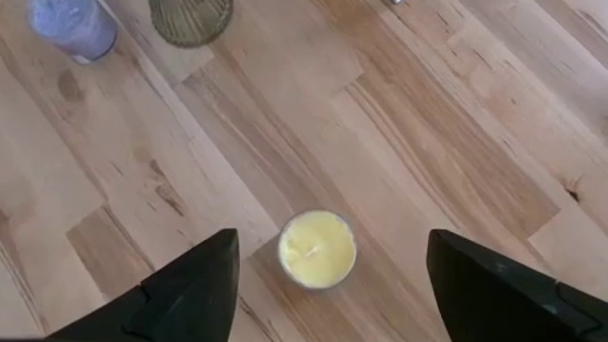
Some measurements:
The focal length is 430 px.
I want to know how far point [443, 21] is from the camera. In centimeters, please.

33.9

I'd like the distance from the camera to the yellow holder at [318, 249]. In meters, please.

0.276

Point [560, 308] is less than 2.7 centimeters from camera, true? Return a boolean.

False

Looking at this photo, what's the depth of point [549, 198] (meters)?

0.306

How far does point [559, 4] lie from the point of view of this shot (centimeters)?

33.5

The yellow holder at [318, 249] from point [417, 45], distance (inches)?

7.1

